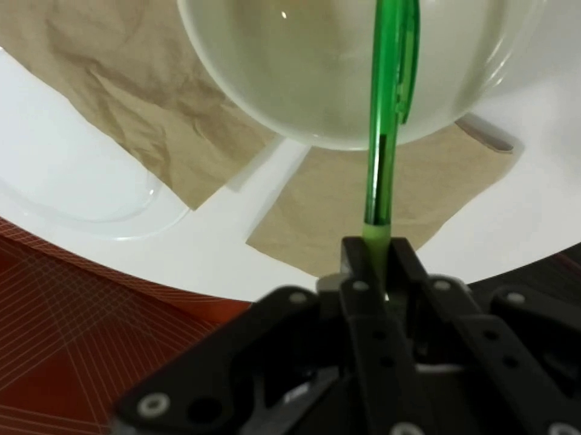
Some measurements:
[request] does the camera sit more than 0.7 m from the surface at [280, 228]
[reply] No.
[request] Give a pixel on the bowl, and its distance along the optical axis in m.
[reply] [272, 67], 0.202 m
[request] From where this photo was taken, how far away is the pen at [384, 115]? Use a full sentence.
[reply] Measured from the camera, the pen at [384, 115] is 0.141 m away.
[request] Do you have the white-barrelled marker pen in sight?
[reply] No.
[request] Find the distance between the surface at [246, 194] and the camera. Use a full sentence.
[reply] The surface at [246, 194] appears at a camera distance of 0.309 m.
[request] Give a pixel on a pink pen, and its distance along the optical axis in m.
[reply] I can't tell, because I don't see any pink pen.
